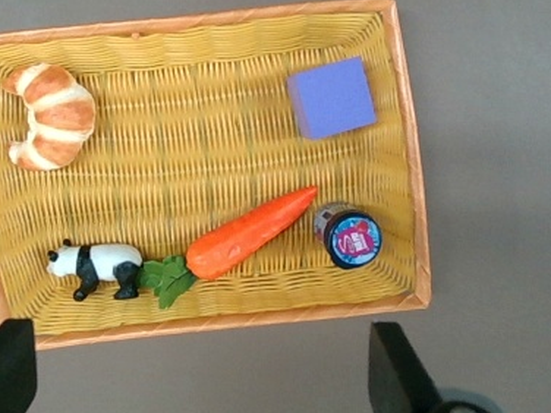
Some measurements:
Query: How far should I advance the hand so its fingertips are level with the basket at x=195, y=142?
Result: I'd say 0.40 m.
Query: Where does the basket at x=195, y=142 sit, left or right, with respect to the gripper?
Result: Confirmed: left.
